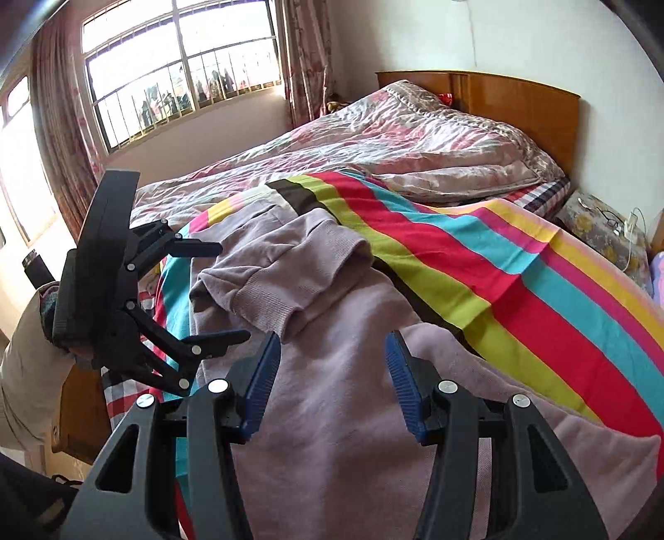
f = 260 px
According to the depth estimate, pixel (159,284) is 34.2 cm from the camera.
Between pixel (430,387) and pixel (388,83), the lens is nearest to pixel (430,387).
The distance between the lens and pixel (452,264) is 27.0 cm.
